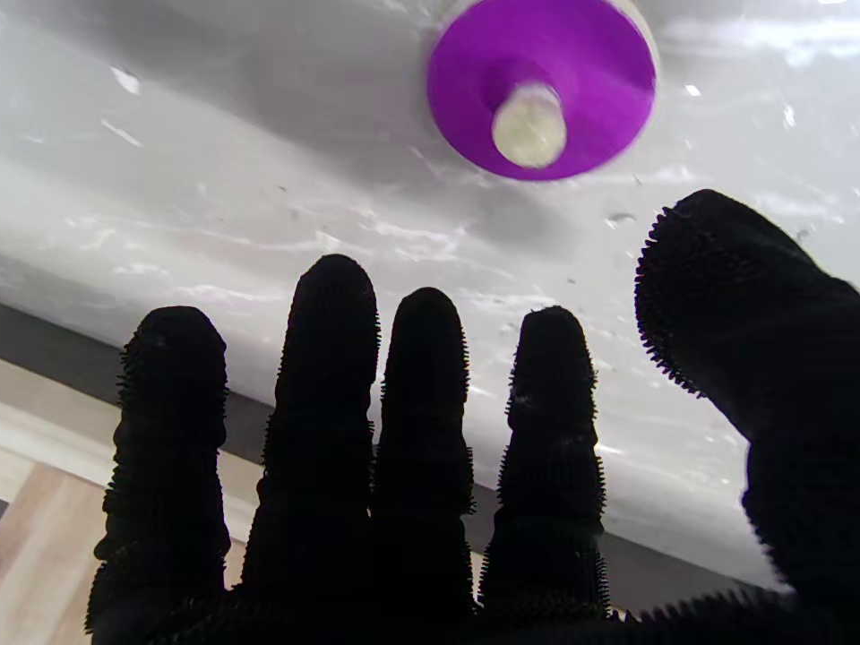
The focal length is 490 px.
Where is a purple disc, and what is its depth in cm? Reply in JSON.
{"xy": [563, 43], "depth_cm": 8.2}
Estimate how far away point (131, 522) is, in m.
0.087
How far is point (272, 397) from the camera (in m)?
0.428
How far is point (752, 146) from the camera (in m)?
0.091
